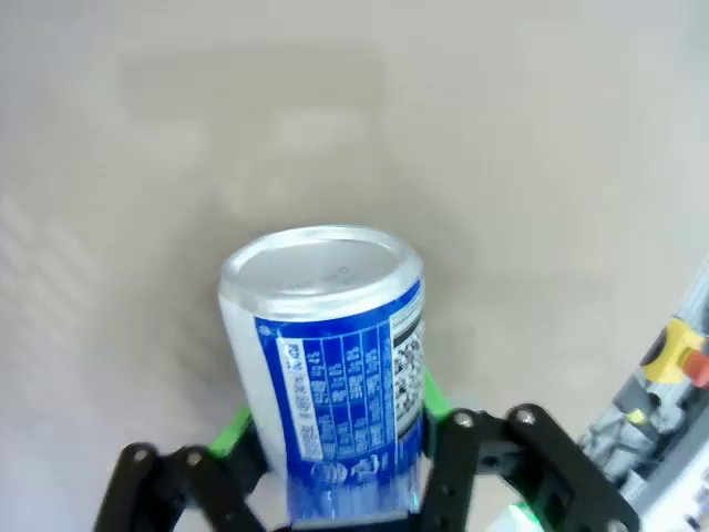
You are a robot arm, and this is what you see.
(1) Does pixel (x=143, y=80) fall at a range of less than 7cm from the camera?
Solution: No
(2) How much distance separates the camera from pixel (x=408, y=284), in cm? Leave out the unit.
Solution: 9.2
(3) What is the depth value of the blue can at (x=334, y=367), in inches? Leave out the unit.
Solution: 3.5
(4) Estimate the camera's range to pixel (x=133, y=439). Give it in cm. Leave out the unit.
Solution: 14.1
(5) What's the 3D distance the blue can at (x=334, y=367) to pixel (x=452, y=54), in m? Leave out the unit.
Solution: 0.103
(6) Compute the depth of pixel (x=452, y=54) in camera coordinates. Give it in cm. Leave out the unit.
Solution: 11.5
